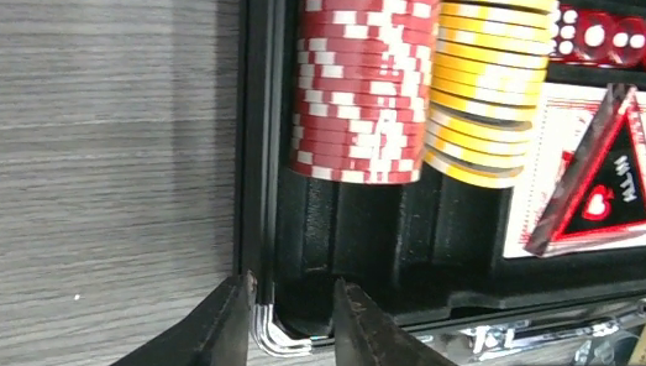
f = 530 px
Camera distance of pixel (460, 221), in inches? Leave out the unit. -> 8.1
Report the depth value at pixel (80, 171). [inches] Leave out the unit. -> 6.2
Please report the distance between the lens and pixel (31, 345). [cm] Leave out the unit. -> 15.9
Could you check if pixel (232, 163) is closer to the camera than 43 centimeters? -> Yes.
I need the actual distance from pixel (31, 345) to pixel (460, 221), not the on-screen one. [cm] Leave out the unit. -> 15.6
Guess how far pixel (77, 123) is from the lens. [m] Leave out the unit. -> 0.154
